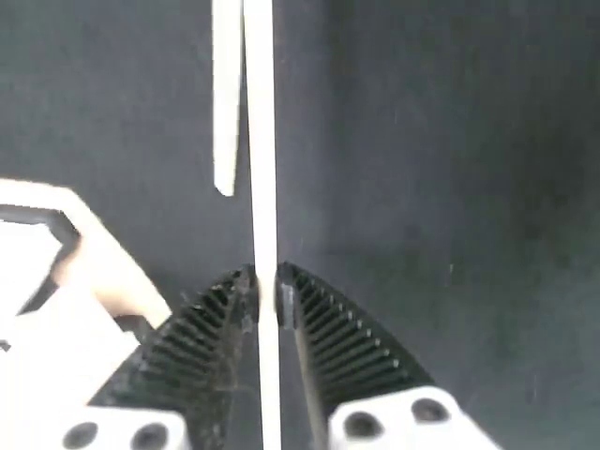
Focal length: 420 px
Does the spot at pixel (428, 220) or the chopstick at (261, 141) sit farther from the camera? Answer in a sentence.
As for the spot at pixel (428, 220) and the chopstick at (261, 141), the farther away is the spot at pixel (428, 220).
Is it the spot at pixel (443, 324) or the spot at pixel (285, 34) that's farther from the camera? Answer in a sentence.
Between the spot at pixel (443, 324) and the spot at pixel (285, 34), the object deeper in the scene is the spot at pixel (443, 324).
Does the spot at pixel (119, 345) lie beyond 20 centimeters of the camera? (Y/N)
N
